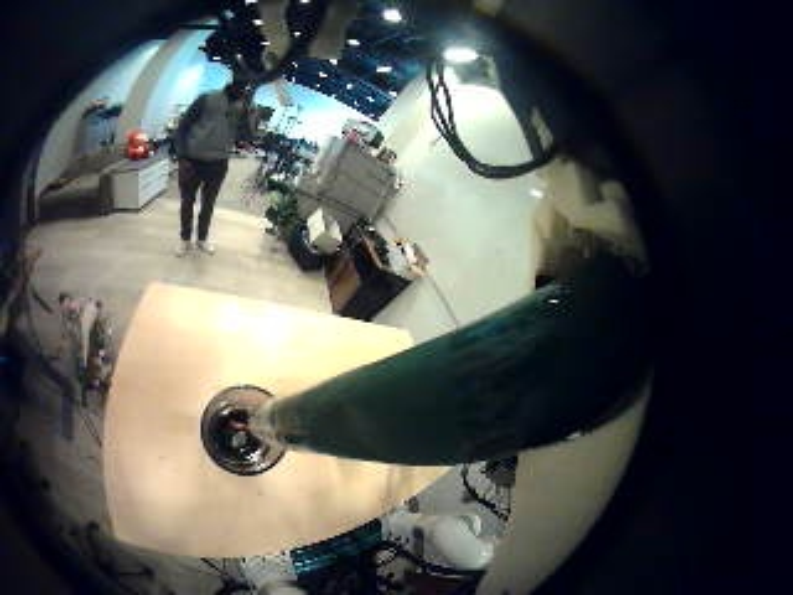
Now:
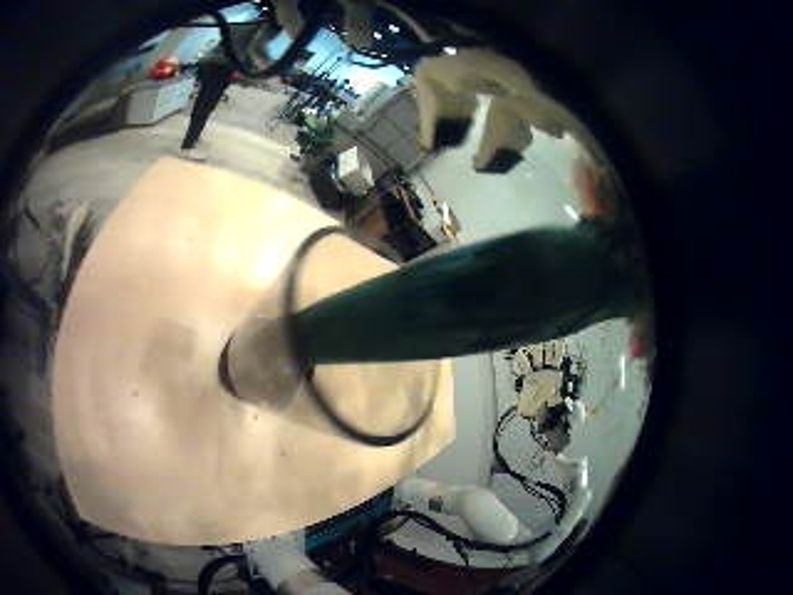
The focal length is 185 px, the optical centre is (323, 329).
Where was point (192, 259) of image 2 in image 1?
[186, 370]
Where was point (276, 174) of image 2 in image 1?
[257, 249]
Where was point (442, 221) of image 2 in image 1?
[408, 261]
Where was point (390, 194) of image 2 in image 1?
[358, 246]
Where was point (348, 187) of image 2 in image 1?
[320, 248]
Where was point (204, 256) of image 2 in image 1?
[193, 367]
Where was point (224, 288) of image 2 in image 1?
[209, 387]
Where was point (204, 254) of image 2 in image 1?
[193, 365]
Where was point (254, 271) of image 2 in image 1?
[227, 371]
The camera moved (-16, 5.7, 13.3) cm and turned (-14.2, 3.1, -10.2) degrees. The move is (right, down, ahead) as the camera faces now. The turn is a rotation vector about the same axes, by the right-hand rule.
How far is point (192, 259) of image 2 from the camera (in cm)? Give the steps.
Match in image 1: (186, 370)
Lens distortion: too large to triangulate
Estimated depth ≈ 25.2 cm
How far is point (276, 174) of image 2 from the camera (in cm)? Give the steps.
Match in image 1: (257, 249)
Lens distortion: too large to triangulate
Estimated depth ≈ 141.9 cm
